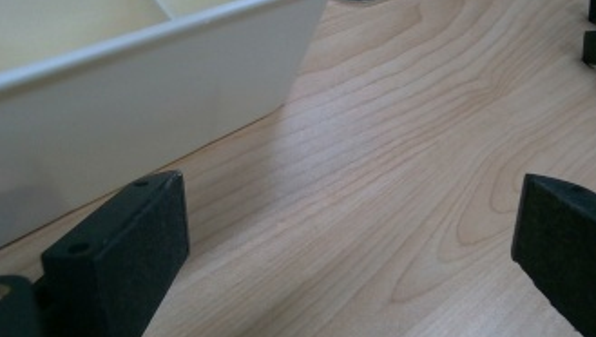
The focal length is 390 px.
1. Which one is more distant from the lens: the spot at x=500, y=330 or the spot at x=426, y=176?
The spot at x=426, y=176.
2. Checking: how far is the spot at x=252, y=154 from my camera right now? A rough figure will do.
18 centimetres.
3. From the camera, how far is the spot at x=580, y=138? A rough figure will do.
23 centimetres.
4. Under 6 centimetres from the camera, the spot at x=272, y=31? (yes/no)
No.
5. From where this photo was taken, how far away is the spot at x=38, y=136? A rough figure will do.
10 centimetres.
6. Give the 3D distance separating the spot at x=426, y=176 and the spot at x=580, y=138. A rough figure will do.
12 centimetres.
